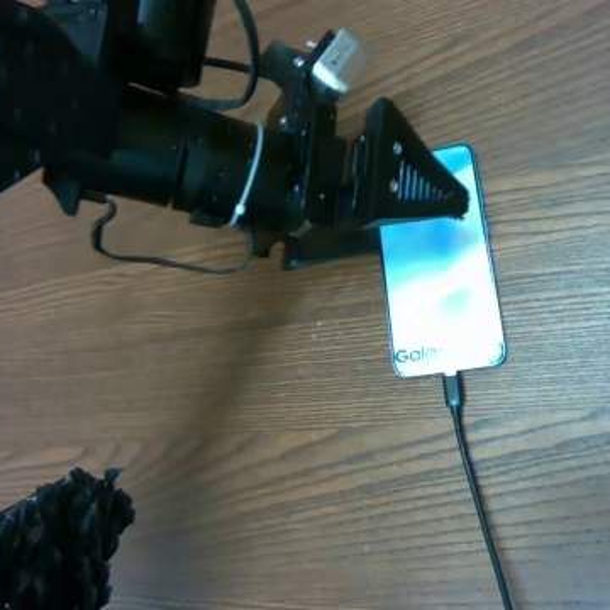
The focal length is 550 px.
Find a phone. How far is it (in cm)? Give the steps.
Position in the image: (448, 339)
Opposite edges: (383, 270), (490, 253)
Span in pixels = √((490 − 383)² + (270 − 253)²) = 108 px
Real span ≈ 7.8 cm
Depth = focal length × real span ÷ span in pixels = 550 × 7.8 ÷ 108 = 39.7 cm
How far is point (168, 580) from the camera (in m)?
0.433
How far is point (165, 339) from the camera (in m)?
0.475
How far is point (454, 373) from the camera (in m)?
0.372
